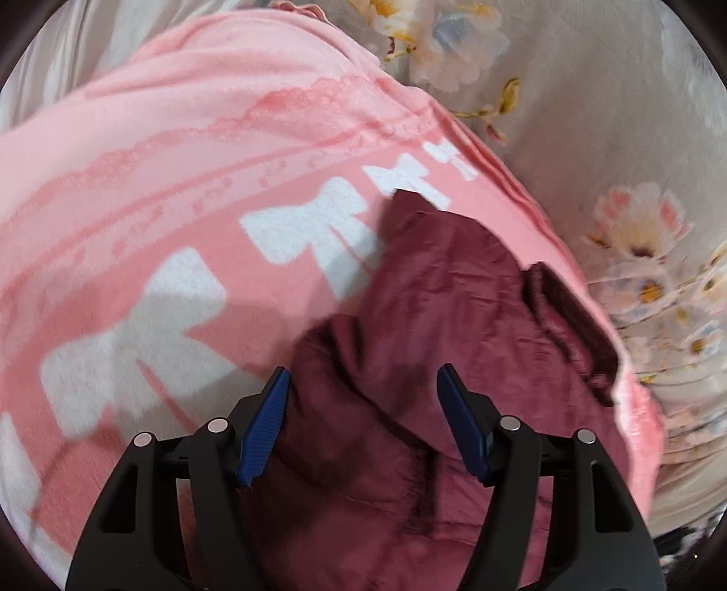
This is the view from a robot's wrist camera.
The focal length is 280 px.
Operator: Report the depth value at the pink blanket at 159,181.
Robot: 0.136 m
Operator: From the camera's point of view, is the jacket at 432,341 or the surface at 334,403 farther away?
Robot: The jacket at 432,341
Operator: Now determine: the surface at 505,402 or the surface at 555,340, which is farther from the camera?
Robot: The surface at 555,340
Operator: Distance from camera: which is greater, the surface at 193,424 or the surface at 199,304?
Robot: The surface at 199,304
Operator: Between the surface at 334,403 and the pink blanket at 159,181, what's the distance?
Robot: 0.173 m
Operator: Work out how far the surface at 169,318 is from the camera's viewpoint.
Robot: 0.104 m
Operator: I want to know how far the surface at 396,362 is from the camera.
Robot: 0.131 m
